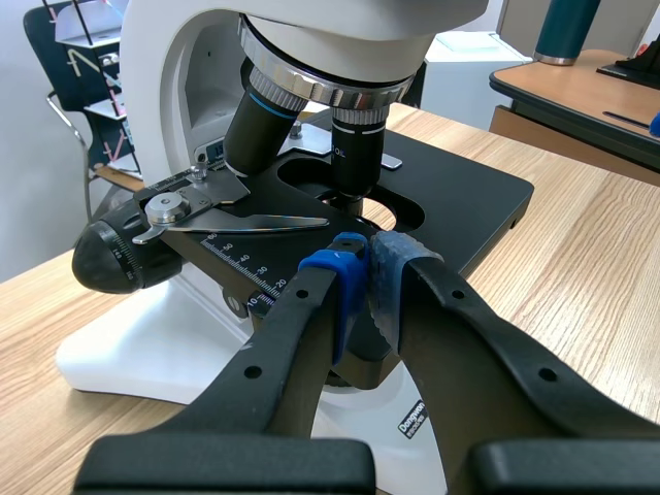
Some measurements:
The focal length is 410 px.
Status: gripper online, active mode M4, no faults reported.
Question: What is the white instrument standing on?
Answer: a light wooden table

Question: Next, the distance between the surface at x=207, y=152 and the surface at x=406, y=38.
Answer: 14.3 centimeters.

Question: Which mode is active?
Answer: M4

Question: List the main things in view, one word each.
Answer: microscope, gripper, table, chair, bottle

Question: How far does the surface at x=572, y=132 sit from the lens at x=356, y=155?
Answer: 78.6 centimeters.

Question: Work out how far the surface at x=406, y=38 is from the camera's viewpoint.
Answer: 12.0 centimeters.

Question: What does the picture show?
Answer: A robot gripper with blue-wrapped fingertips reaches toward the black stage of a white microscope on a wooden table.

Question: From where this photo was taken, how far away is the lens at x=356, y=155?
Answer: 17.1 centimeters.

